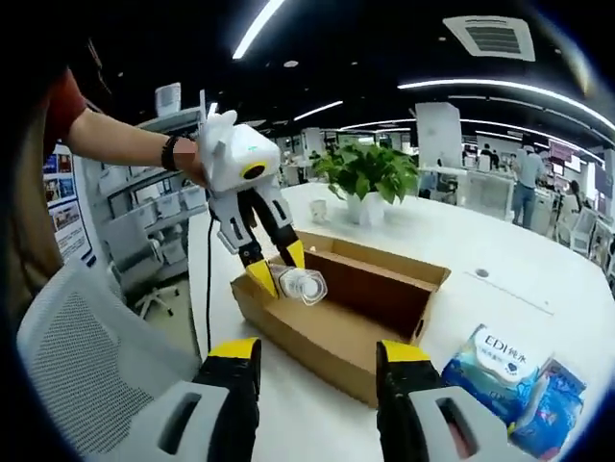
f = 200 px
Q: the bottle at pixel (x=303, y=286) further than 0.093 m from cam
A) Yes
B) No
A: A)
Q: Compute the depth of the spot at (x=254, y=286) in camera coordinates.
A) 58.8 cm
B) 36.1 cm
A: B)
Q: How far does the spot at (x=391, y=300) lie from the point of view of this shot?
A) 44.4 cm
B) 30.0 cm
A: B)
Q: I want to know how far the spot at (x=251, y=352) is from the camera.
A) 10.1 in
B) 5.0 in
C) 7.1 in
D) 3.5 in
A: D)
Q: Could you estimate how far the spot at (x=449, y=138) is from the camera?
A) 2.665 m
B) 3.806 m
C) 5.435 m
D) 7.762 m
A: B)
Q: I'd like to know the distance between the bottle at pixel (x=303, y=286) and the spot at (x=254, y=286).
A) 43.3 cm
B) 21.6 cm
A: B)
